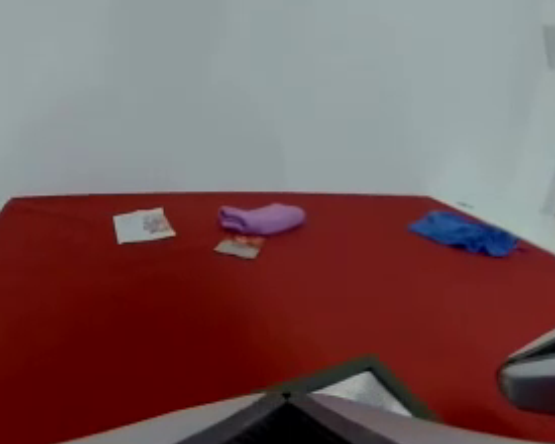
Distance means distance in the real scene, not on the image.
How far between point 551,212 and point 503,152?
0.592 meters

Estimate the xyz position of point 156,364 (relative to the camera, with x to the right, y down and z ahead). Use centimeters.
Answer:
(-10.0, 11.5, 22.4)

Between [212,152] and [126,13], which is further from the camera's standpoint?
[212,152]

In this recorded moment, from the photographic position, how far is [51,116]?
1.646 feet

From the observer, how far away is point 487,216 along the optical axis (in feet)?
2.906

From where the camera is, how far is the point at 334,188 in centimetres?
83.6

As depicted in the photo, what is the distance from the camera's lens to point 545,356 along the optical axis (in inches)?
4.96

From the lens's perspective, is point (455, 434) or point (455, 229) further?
point (455, 229)

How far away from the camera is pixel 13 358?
0.193 meters

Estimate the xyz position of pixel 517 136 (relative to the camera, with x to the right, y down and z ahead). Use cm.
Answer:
(107.5, -40.6, 114.7)

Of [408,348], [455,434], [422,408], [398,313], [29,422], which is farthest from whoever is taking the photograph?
[398,313]

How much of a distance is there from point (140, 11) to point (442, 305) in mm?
722

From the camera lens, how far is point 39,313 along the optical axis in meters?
0.249

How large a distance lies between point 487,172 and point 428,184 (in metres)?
0.389

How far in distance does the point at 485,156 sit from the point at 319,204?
85.6 cm

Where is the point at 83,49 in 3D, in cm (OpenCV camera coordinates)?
(-36.4, -33.2, 48.6)

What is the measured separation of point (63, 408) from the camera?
0.166 meters

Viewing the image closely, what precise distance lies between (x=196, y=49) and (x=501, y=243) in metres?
0.780

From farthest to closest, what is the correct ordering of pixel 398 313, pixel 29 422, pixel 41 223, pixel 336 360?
pixel 41 223, pixel 398 313, pixel 336 360, pixel 29 422

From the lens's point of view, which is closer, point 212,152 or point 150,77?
point 150,77

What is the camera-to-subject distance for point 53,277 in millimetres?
307

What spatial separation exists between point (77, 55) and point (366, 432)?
27.10 inches

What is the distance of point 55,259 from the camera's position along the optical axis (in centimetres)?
34.5
